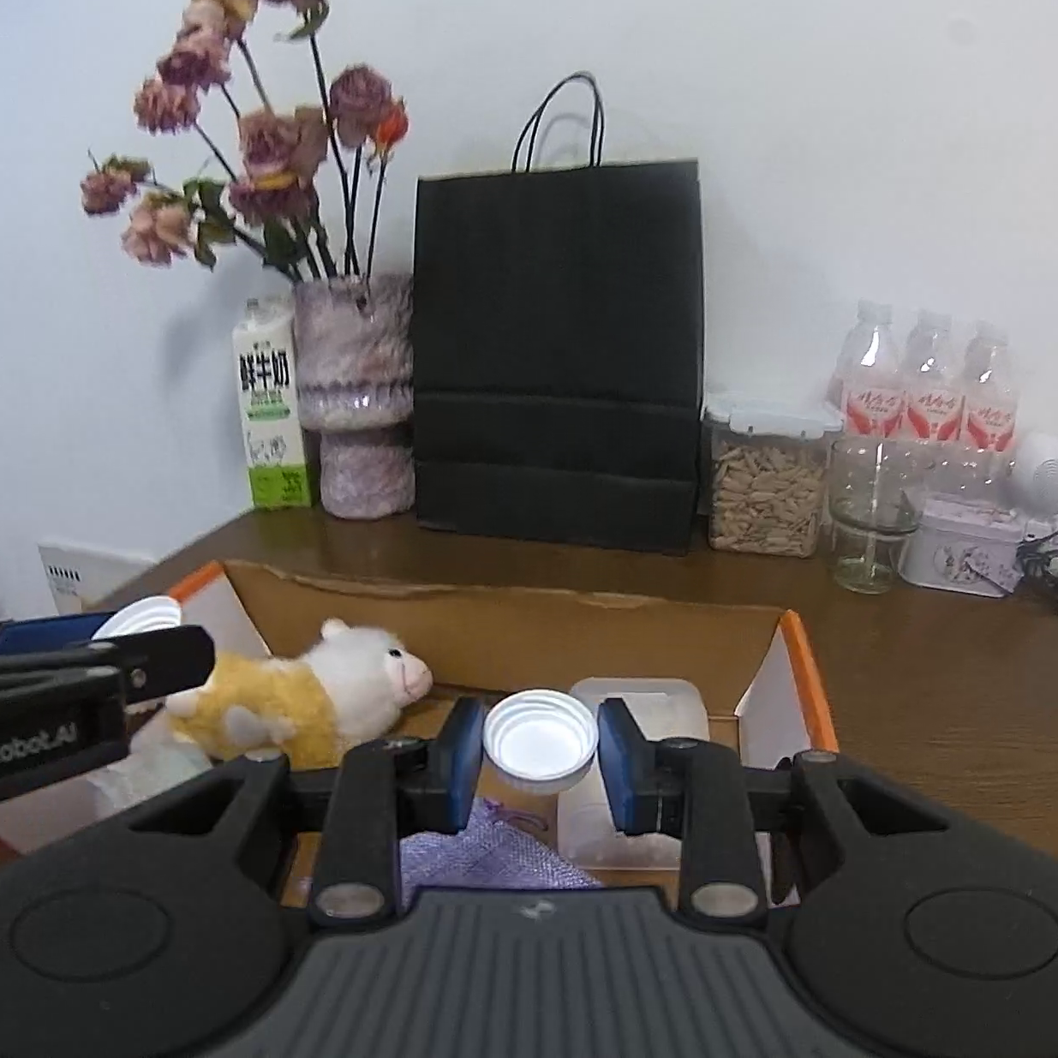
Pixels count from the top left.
**Question:** how wide would u say the small white cap at x=536, y=735 is
[meters] Number only.
**Answer:** 0.023

**Question:** Between the small white cap at x=536, y=735 and the cardboard box at x=488, y=642, what's the distance in meters? Number only.
**Answer:** 0.215

**Question:** Which is nearer to us in this shot, the cardboard box at x=488, y=642 or the small white cap at x=536, y=735?
**Answer:** small white cap

